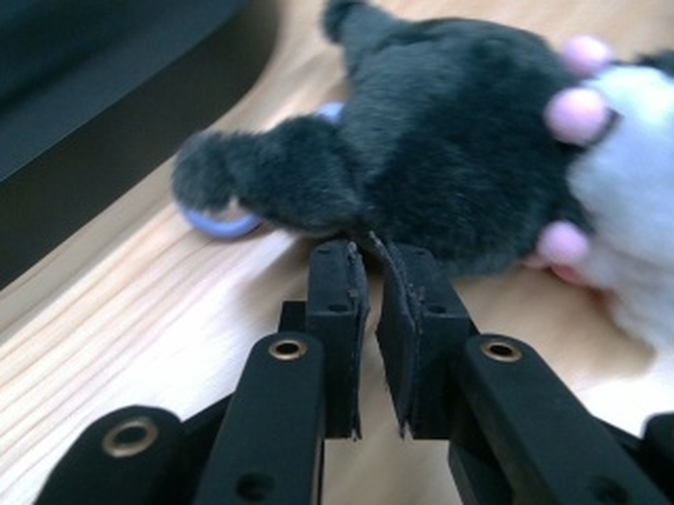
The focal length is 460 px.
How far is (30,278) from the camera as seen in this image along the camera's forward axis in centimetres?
13.0

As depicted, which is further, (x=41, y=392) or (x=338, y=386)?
(x=41, y=392)

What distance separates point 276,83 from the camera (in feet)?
0.555

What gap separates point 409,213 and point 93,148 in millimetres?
93

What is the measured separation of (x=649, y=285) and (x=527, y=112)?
48 mm

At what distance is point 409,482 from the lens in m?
0.103

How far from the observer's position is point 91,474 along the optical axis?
48 mm

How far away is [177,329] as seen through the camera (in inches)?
4.80

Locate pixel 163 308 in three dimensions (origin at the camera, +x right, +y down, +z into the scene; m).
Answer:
(-0.048, 0.015, 0.125)

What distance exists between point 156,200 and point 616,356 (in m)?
0.137

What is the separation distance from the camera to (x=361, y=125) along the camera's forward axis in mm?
97

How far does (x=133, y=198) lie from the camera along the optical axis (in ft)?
0.472

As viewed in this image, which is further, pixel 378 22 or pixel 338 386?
pixel 378 22

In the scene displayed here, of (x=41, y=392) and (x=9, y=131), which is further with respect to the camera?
(x=9, y=131)

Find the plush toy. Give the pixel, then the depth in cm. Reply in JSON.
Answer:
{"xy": [466, 158], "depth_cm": 10.0}

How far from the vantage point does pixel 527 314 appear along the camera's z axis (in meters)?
0.122

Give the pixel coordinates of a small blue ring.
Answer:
[215,226]

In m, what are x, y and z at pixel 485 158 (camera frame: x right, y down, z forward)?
(0.034, -0.021, 0.105)
